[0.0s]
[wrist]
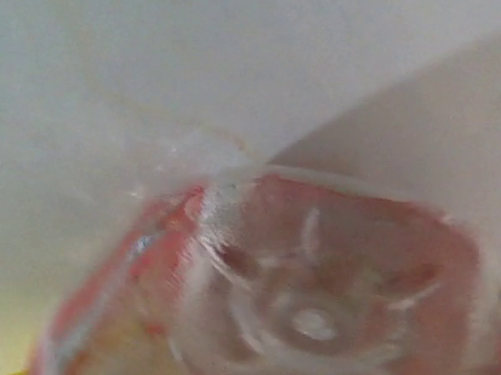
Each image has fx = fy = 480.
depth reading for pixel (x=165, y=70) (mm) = 74
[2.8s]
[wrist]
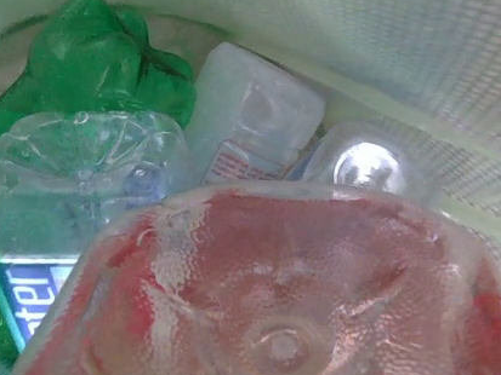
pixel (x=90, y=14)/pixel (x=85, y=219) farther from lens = pixel (x=90, y=14)
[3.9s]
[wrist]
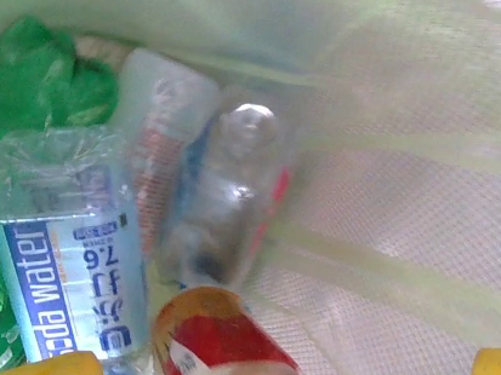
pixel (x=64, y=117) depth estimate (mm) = 234
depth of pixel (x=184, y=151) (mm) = 251
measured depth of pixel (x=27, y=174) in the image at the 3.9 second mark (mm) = 183
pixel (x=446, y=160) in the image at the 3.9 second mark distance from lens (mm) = 154
